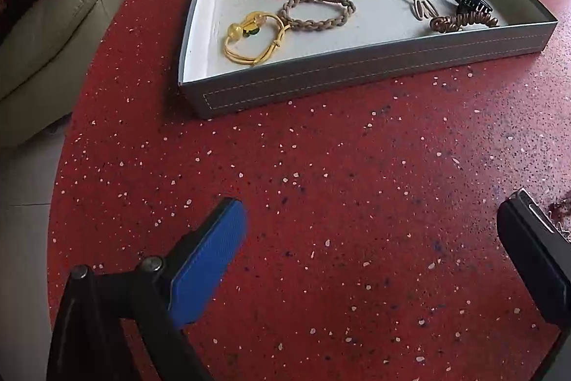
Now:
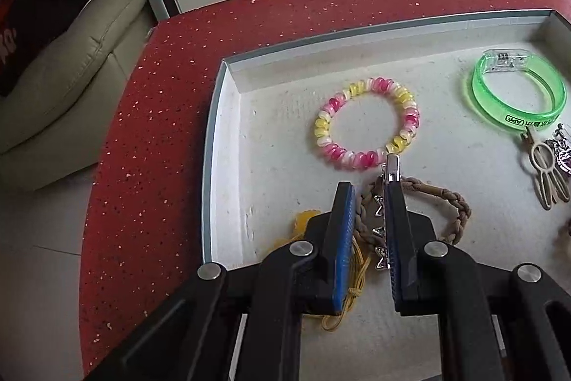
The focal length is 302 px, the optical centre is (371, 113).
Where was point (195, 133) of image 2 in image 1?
out of view
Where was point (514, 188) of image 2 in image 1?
[394, 7]
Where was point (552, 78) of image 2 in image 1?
out of view
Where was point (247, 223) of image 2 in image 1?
[215, 28]
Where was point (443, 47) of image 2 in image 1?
out of view
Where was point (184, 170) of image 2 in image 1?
[175, 17]
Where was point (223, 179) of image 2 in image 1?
[204, 2]
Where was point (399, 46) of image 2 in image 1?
out of view
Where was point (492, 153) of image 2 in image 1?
out of view
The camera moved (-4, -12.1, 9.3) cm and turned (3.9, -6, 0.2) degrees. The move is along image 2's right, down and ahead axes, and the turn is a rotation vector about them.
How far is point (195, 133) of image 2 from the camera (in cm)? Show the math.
Same point in image 1: out of view, so can't triangulate
Depth ~ 20.3 cm
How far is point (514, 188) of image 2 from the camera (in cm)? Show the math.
Same point in image 1: (394, 7)
Lens distortion: too large to triangulate
Depth ~ 16.3 cm
